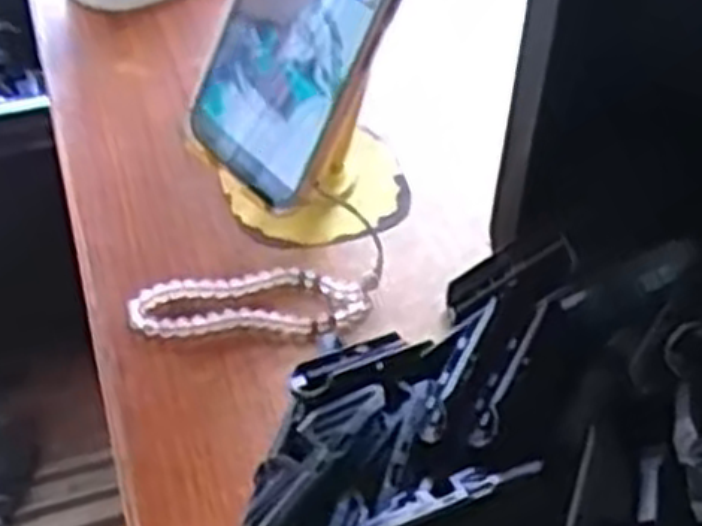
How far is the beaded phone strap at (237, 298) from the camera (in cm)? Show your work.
Endpoints: (127, 303), (372, 303)
Physical span ≈ 11.1 cm
Apparent span = 372 − 127 = 245 px
Focal length ≈ 1080 px
Distance = focal length × physical span / apparent span = 1080 × 11.1 / 245 = 48.9 cm
